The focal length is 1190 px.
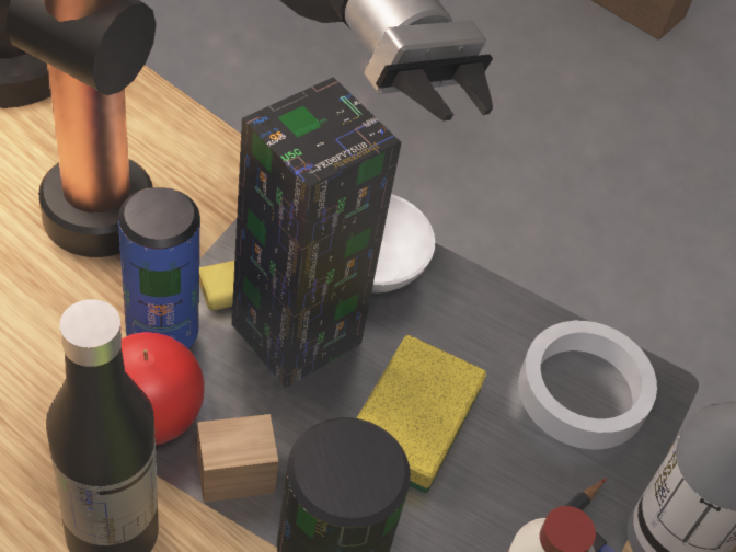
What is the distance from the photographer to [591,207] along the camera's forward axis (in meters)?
1.964

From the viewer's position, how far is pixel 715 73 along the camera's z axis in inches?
87.26

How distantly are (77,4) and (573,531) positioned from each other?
44.2 centimetres

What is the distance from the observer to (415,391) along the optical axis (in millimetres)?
847

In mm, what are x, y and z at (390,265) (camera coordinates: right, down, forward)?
(18, -8, 944)

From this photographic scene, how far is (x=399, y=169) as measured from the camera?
1.966 m

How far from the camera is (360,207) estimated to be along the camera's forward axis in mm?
753

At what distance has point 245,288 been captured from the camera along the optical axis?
0.841m

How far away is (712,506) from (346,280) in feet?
0.906

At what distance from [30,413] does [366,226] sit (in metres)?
0.272

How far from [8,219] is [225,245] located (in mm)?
170

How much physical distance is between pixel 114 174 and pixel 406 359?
0.255 metres

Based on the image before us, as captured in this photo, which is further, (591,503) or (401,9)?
(401,9)

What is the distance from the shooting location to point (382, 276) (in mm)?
936

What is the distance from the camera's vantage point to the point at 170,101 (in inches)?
40.73

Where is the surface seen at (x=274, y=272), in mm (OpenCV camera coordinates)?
(-62, -3, 790)

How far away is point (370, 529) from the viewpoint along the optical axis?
2.277 feet

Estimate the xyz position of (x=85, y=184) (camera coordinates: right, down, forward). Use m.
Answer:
(-0.207, -0.067, 0.876)

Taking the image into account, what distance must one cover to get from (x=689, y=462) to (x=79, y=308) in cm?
37.5
